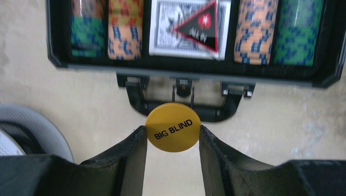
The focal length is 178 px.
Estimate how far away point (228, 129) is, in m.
0.249
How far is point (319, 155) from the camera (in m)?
0.244
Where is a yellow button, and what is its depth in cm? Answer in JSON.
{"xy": [173, 125], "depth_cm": 13.9}
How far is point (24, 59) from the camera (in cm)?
25.7
